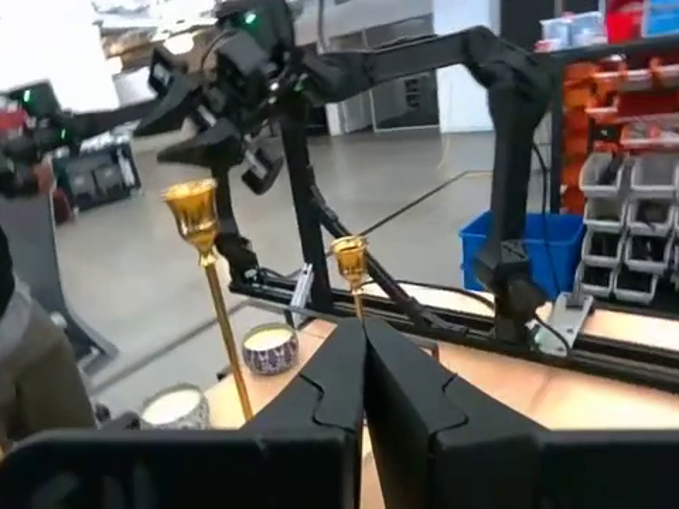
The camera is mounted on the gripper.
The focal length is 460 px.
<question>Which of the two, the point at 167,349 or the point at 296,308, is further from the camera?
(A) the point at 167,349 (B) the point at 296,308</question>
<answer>(A) the point at 167,349</answer>
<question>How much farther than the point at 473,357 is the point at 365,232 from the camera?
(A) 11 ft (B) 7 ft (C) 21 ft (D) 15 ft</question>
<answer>(A) 11 ft</answer>
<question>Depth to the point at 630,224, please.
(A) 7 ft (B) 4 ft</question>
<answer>(A) 7 ft</answer>
